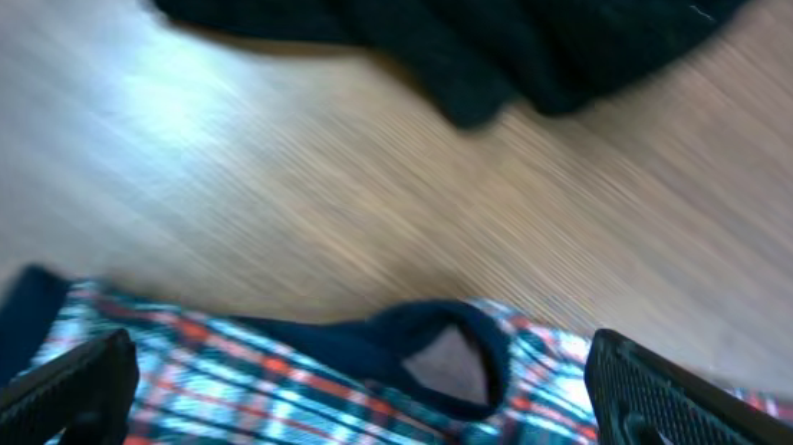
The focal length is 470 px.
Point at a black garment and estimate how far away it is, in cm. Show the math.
Location: (542, 13)
Edges: (216, 27), (719, 27)
Apparent span = 719 - 216 = 503 px
Real span ≈ 19.8 cm
Distance = focal length · real span / apparent span = 470 · 19.8 / 503 = 18.5 cm
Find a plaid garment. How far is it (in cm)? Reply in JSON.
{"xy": [232, 388], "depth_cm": 19.4}
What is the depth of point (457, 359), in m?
0.227
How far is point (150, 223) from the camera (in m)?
0.205
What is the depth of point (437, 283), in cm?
22.7
